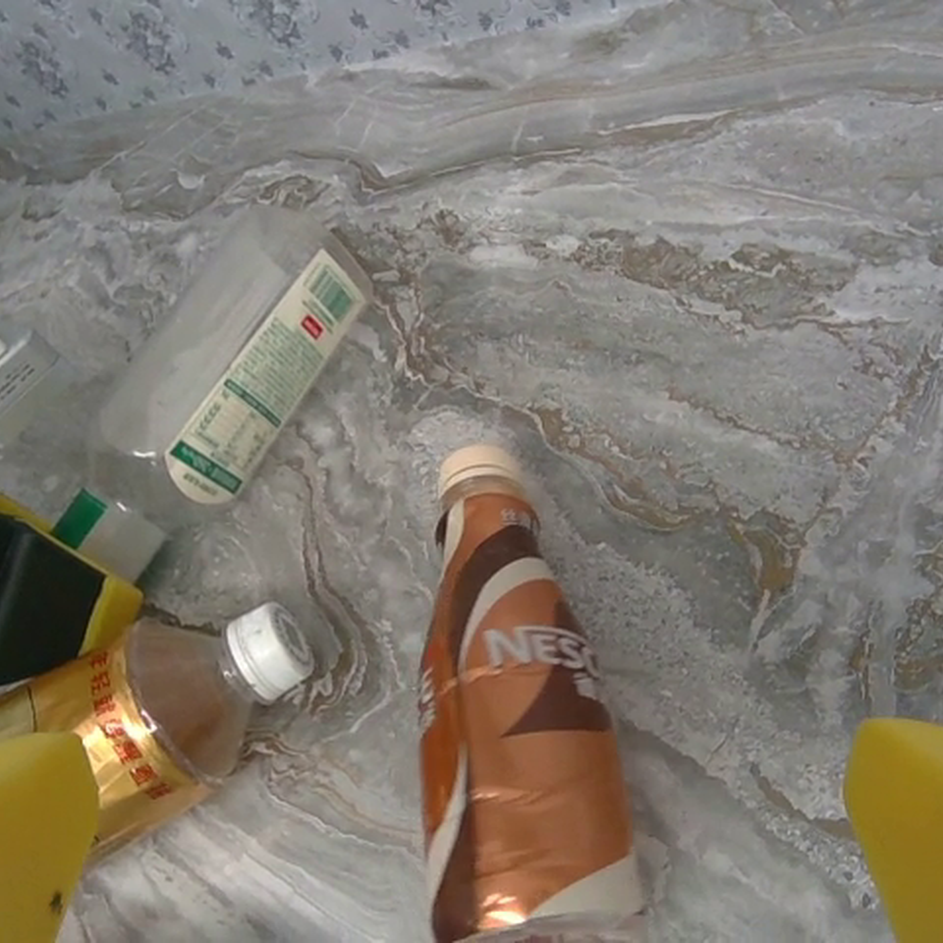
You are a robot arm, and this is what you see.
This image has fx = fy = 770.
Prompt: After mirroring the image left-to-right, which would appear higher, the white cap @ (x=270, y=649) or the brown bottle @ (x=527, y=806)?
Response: The white cap

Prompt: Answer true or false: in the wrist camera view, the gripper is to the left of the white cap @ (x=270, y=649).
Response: False

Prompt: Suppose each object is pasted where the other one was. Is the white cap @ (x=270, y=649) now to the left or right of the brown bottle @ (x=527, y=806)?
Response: Right

